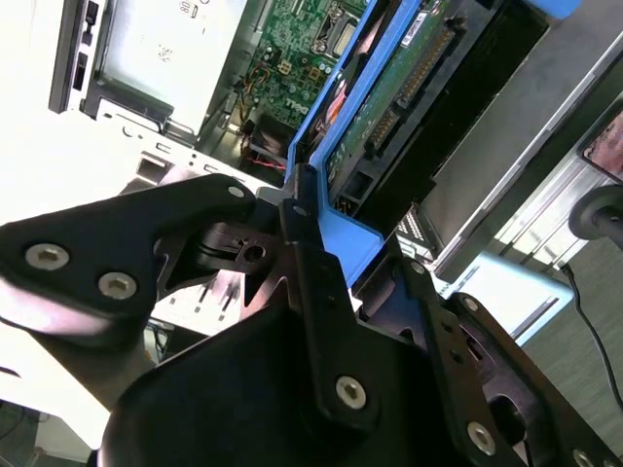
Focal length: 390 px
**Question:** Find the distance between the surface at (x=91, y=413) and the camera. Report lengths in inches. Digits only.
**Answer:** 2.5

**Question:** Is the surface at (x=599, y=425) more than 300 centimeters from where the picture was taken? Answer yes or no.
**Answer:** No.

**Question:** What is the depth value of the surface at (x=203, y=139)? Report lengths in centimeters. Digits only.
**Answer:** 33.1

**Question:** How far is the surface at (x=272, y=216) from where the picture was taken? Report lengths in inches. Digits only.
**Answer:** 4.6

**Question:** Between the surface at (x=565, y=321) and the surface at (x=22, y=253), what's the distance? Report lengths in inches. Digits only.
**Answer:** 84.0

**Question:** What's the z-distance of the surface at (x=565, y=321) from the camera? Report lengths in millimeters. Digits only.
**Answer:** 1762

